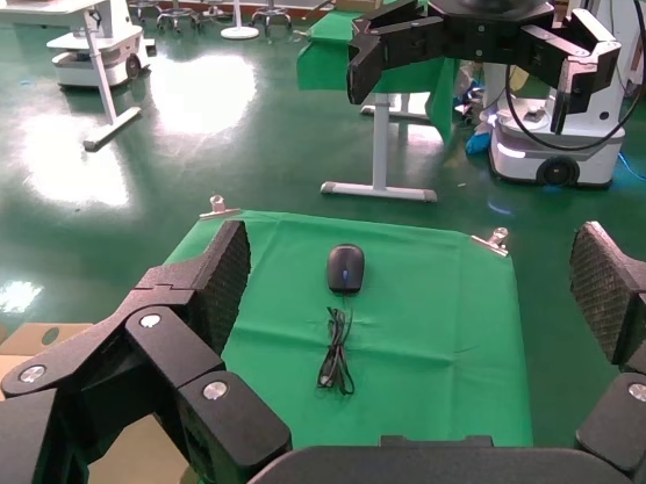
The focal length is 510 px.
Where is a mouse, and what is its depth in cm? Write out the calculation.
Location: (346, 268)
Endpoints: (327, 269), (364, 269)
Span in pixels = 364 - 327 = 37 px
Actual span ~ 6.3 cm
Depth = focal length * actual span / span in pixels = 510 * 6.3 / 37 = 86.8 cm
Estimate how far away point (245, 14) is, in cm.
429.6
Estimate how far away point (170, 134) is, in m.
2.660
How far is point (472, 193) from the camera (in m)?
2.336
